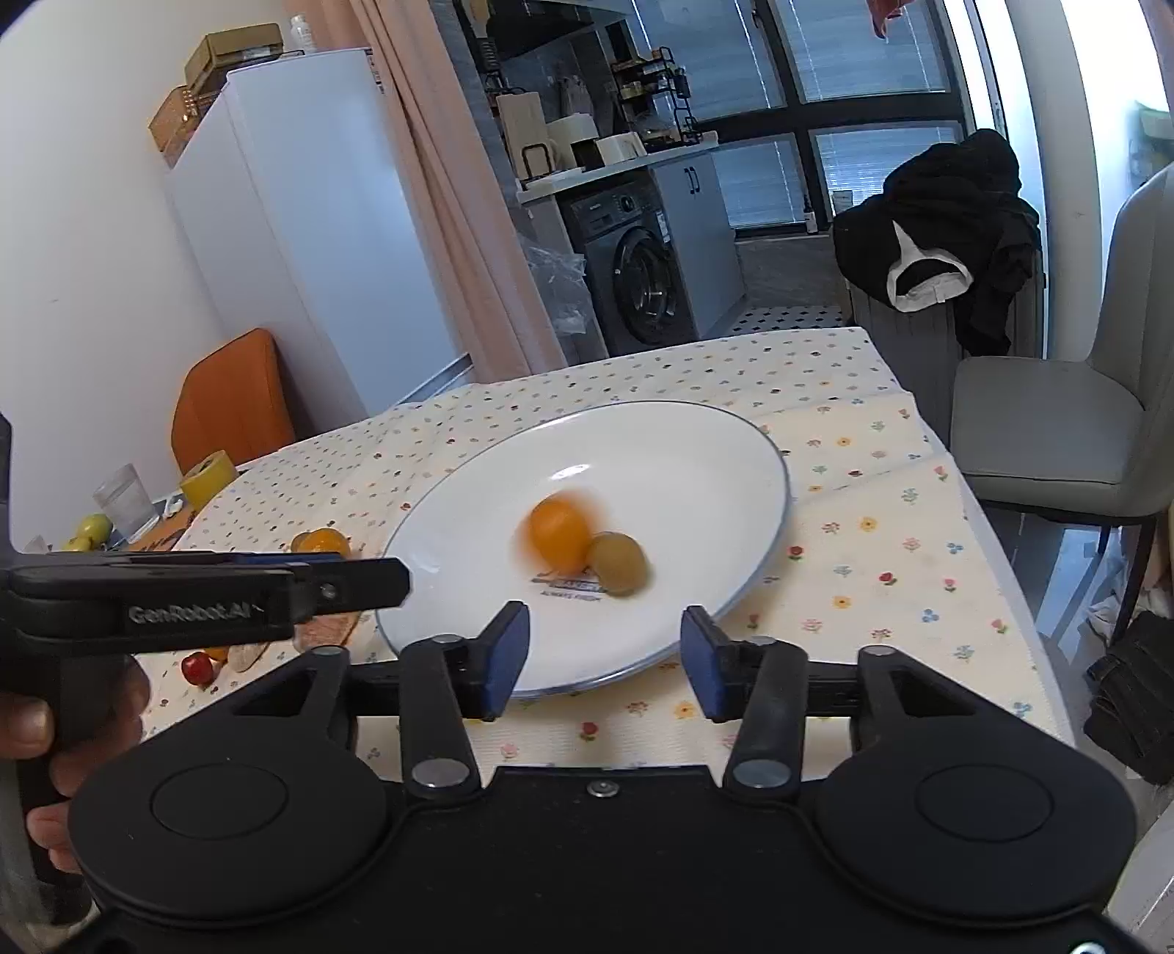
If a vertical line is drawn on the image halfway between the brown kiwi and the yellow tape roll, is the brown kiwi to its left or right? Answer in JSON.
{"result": "right"}
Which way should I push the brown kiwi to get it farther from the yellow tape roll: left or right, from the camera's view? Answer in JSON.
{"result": "right"}
